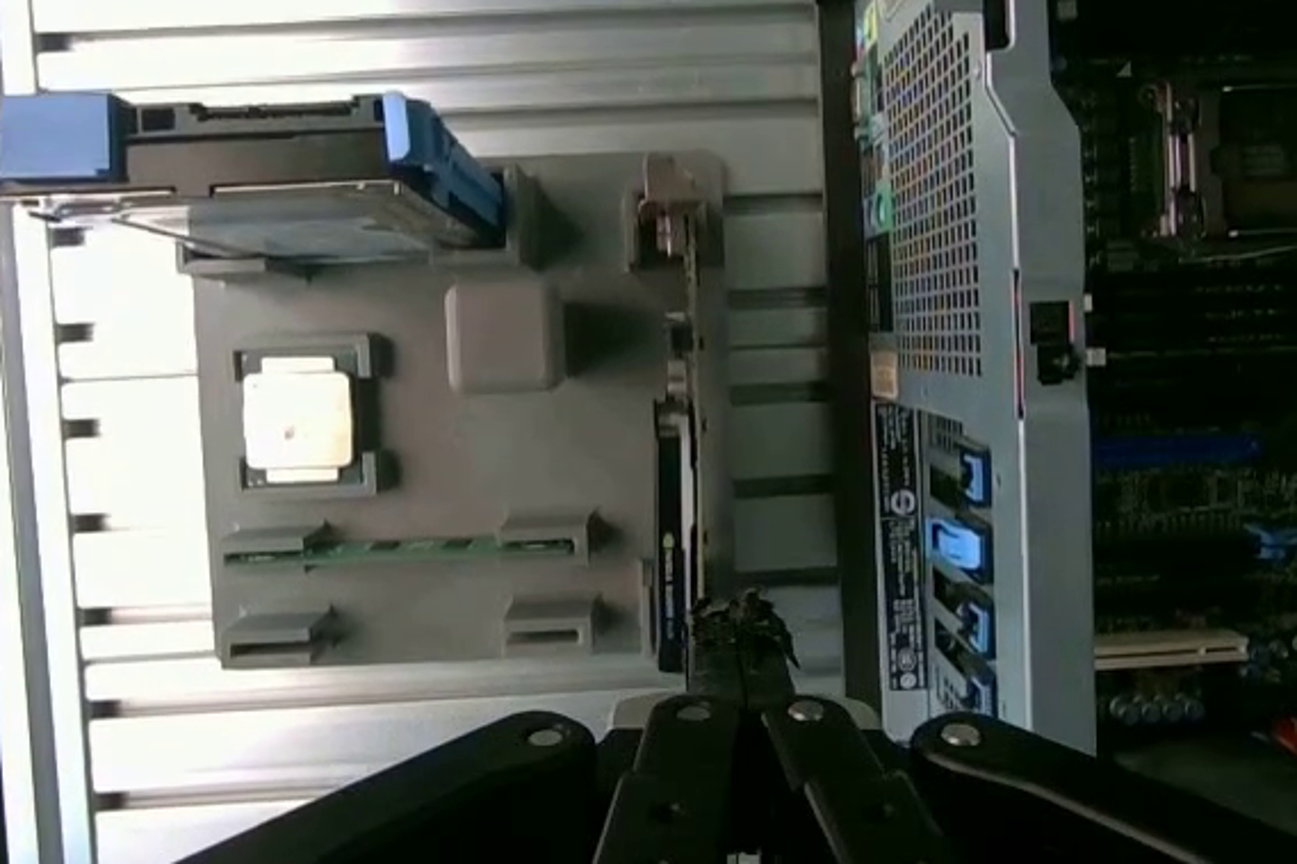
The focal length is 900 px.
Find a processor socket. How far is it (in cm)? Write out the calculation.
Position in the image: (1266, 147)
Opposite edges: (1253, 68), (1263, 232)
Size in pixels = √((1263 − 1253)² + (232 − 68)²) = 164 px
Actual size ≈ 6.7 cm
Depth = focal length × actual size / size in pixels = 900 × 6.7 / 164 = 36.8 cm
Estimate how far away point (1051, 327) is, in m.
0.21
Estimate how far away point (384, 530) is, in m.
0.37
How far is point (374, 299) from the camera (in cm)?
36.8
